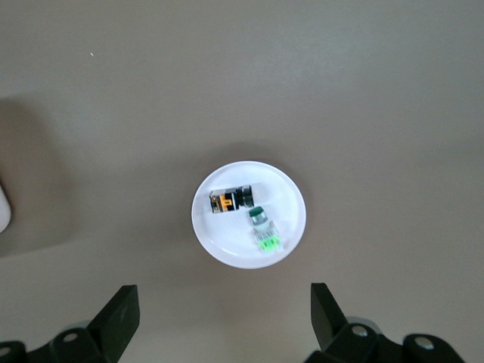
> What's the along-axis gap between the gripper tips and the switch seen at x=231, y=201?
28.8 centimetres
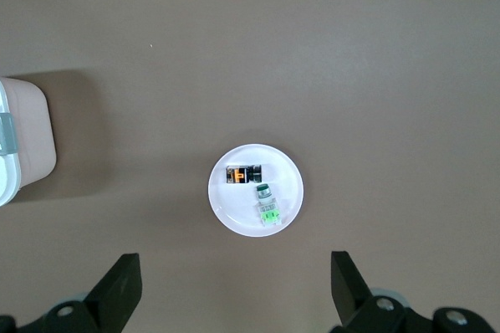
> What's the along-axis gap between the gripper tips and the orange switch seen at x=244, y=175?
43.9 centimetres
